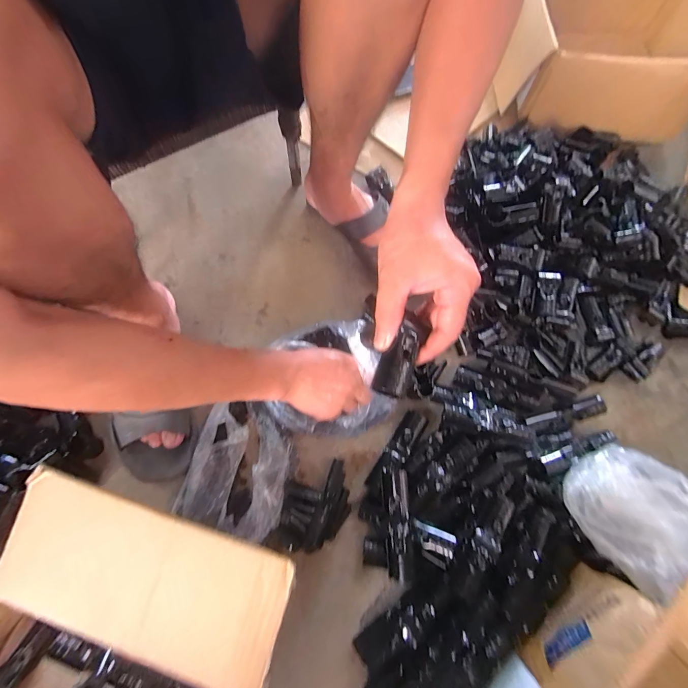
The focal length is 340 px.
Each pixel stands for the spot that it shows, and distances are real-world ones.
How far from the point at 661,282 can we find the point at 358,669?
757 millimetres

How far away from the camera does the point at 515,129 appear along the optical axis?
679mm

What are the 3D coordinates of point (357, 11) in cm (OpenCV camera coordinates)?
(1.1, -26.3, 26.6)

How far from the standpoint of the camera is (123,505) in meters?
0.35

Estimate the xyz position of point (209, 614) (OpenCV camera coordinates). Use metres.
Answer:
(-0.132, 0.263, 0.328)

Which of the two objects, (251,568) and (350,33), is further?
(251,568)

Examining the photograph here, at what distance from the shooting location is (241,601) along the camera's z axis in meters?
0.33

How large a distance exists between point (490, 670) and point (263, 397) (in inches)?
17.74

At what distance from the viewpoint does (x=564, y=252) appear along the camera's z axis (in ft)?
1.87

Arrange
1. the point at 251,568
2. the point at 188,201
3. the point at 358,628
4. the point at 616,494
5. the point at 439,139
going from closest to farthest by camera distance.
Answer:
the point at 439,139 < the point at 251,568 < the point at 616,494 < the point at 358,628 < the point at 188,201

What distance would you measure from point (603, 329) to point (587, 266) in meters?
0.11

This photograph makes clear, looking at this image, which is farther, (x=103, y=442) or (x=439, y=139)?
(x=103, y=442)

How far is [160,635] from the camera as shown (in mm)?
333

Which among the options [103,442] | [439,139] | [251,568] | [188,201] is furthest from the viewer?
[188,201]

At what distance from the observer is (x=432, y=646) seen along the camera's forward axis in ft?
1.31

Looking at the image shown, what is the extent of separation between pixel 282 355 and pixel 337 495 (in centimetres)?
21.7

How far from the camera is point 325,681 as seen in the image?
442 millimetres

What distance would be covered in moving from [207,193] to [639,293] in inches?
31.86

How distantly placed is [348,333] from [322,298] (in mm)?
185

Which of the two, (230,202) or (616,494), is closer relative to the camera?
(616,494)

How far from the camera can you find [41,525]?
360 millimetres

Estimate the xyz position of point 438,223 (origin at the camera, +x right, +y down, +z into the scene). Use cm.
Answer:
(8.1, -10.3, 28.7)

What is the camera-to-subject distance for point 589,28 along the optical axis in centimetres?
93.9
